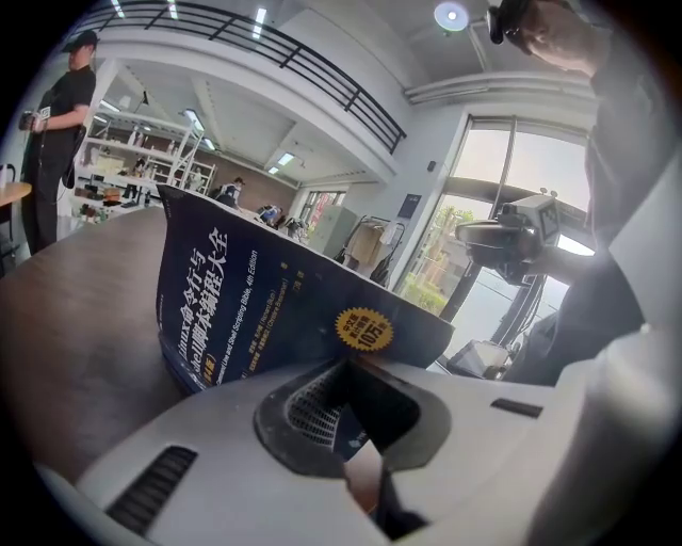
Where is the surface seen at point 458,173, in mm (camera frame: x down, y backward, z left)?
(-1811, -2224, -2044)

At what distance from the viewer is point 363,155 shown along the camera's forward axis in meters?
2.42

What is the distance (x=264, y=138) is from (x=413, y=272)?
4728mm

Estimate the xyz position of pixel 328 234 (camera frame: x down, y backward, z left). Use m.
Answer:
(-0.863, -3.334, 0.319)

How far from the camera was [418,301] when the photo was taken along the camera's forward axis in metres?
2.50

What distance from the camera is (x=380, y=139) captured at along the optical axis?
2636mm

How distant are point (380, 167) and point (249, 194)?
5.56m

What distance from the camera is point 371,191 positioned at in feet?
10.75

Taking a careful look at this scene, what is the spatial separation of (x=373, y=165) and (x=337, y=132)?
0.89 metres

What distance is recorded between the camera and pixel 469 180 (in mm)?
1983

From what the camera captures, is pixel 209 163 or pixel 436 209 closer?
pixel 436 209

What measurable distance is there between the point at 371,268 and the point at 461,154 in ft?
9.18

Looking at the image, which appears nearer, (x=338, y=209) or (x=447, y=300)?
(x=447, y=300)

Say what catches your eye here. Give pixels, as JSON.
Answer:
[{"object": "round gold sticker", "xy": [363, 331]}]

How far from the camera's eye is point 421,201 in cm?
233.6

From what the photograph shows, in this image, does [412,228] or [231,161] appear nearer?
[412,228]

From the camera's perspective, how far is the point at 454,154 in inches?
83.62

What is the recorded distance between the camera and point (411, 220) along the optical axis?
242.1 cm
